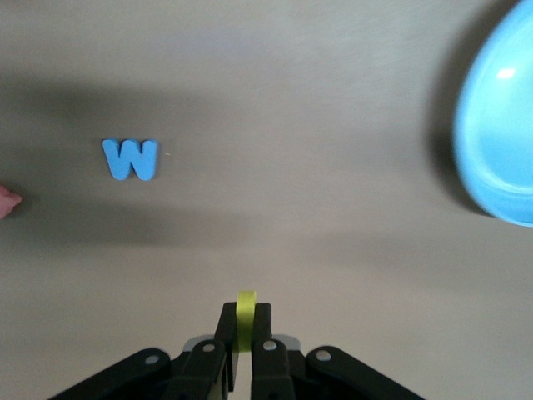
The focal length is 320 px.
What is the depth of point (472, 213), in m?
0.29
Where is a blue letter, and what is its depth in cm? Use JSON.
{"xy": [127, 156], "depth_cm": 23.9}
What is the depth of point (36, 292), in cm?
28.7
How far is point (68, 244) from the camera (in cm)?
27.1
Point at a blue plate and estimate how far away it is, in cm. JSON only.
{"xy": [493, 129], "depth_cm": 25.1}
